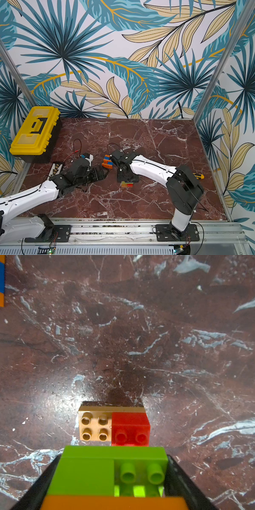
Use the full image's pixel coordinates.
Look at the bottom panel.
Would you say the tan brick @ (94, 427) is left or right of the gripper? left
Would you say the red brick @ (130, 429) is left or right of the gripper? right
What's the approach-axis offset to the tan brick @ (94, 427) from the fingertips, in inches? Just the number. 1.7
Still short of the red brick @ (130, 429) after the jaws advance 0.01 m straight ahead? yes
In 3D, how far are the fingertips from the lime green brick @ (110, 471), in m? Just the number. 0.019
